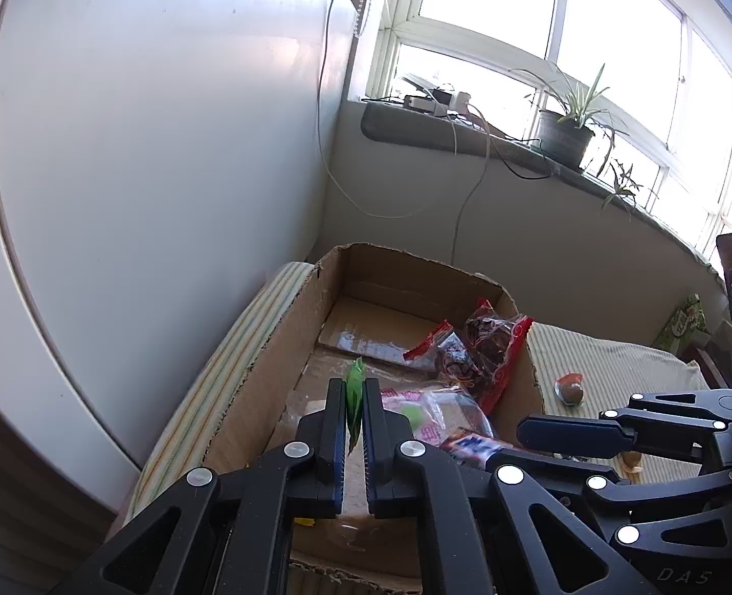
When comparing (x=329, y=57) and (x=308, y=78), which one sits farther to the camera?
(x=329, y=57)

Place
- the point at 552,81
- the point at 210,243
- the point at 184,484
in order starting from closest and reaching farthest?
the point at 184,484, the point at 210,243, the point at 552,81

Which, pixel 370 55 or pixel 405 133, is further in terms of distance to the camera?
pixel 370 55

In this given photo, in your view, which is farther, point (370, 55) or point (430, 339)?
point (370, 55)

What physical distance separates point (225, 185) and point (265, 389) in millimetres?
166

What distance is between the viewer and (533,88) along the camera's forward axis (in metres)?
1.027

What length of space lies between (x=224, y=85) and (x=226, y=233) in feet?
0.423

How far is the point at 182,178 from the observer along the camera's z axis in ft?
0.542

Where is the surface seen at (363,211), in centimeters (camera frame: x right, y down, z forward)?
(-0.4, -18.5, 66.2)

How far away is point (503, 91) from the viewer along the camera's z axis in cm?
107.1

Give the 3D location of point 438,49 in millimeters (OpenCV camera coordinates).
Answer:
(311, -1031, 987)

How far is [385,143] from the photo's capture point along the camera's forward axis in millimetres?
579

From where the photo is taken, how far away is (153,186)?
0.138 m

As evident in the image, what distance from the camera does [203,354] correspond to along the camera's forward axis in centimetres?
25.1

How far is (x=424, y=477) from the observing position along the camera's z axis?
6.6 cm

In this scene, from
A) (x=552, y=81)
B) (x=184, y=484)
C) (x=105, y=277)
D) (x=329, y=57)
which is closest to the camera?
(x=184, y=484)

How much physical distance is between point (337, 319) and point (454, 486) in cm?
23.0

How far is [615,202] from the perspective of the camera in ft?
1.824

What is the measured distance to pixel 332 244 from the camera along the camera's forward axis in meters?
0.718

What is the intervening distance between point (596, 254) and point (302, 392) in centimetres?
76.9

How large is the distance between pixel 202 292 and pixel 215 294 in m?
0.025

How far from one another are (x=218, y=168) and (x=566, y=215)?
69.3cm

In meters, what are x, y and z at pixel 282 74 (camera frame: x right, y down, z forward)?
(-0.082, -0.228, 0.255)
